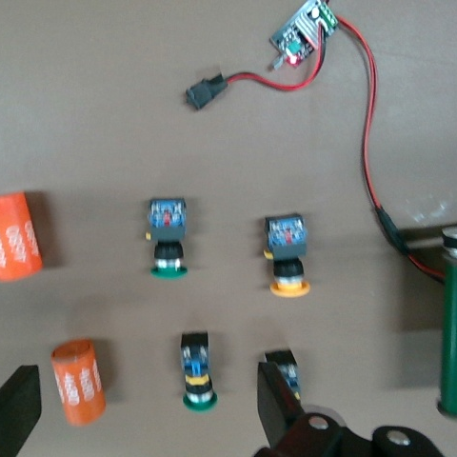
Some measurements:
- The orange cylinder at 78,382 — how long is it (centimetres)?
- Roughly 8.9cm.
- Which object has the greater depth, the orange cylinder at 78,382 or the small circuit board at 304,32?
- That would be the orange cylinder.
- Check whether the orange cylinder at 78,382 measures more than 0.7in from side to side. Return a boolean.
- true
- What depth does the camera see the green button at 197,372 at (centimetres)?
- I'd say 38.3cm.
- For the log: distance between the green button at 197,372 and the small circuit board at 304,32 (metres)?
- I'd say 0.340m.
